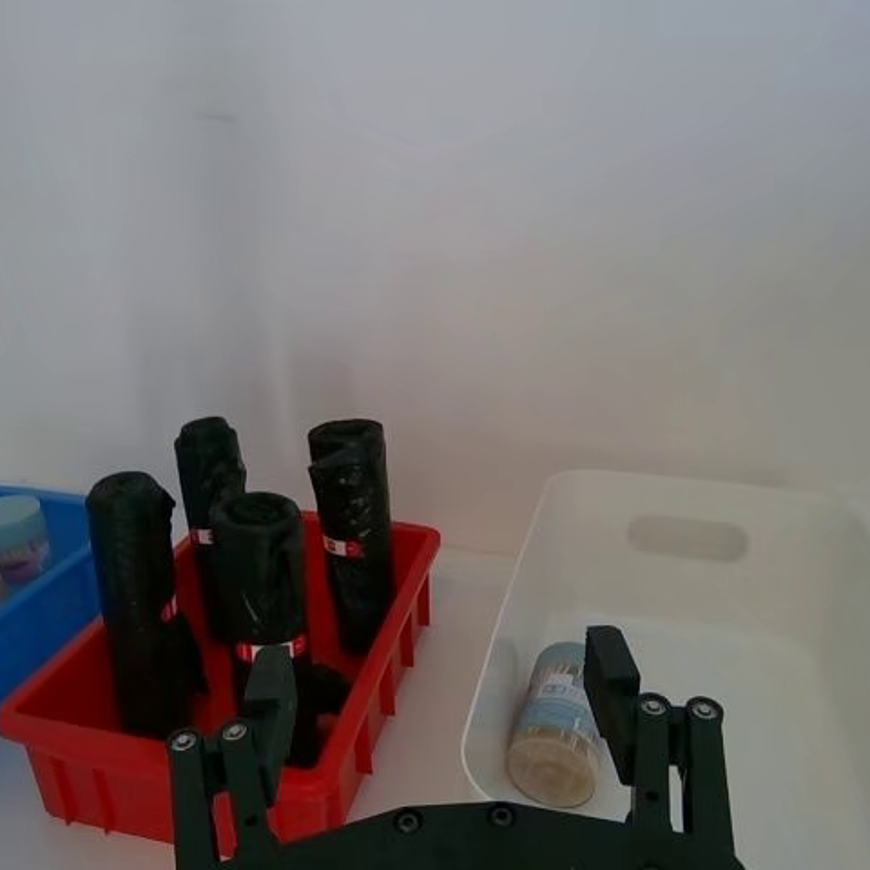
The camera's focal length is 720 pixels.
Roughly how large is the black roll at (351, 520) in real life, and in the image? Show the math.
Actual size ≈ 15.8 cm
Endpoints: (344, 421), (362, 653)
Size in pixels = sqrt((362 - 344)^2 + (653 - 421)^2) = 233 px
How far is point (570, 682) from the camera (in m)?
0.398
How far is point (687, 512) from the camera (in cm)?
49.0
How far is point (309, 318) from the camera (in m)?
0.585
